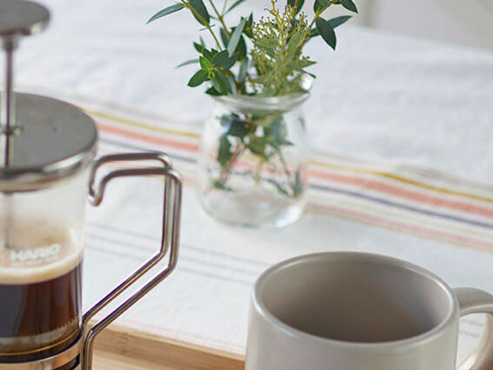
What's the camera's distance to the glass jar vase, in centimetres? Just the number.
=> 106.0
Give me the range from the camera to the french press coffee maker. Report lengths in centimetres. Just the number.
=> 78.4
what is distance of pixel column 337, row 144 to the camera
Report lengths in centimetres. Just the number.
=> 116.7
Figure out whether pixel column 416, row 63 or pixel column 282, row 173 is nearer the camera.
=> pixel column 282, row 173
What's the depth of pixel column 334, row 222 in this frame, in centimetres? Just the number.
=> 108.3
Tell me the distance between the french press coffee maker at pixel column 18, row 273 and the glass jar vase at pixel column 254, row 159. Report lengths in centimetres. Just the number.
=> 31.3
